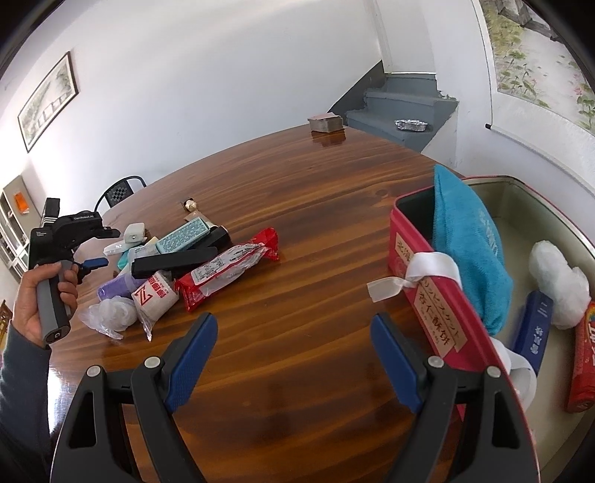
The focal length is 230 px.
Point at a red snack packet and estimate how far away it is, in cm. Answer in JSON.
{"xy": [199, 284], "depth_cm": 19.8}
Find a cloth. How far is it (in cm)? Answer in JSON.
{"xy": [465, 232], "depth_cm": 10.6}
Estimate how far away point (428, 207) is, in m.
0.166
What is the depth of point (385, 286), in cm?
14.4
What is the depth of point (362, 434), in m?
0.099
